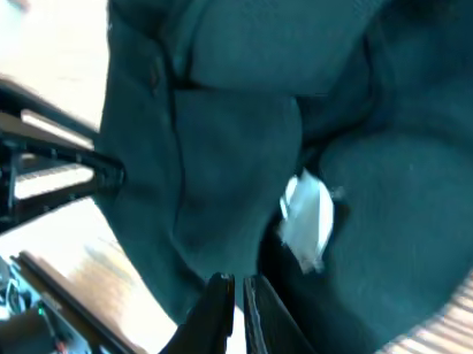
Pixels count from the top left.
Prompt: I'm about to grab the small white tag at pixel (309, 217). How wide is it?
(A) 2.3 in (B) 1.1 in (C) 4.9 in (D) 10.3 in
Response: B

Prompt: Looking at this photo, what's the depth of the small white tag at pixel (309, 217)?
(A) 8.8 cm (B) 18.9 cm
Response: B

